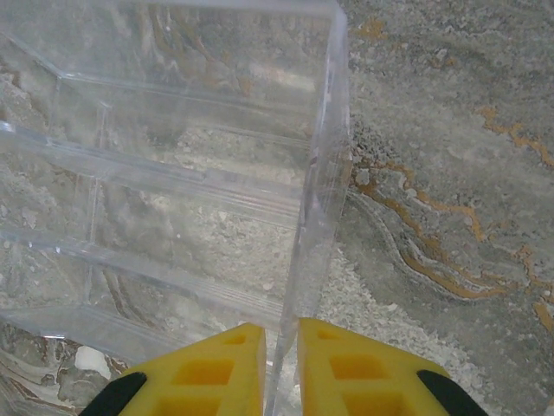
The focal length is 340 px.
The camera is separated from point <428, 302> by 119 mm.
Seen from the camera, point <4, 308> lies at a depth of 177 mm.
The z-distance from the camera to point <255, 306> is 135 mm.
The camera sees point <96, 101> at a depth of 146 mm.
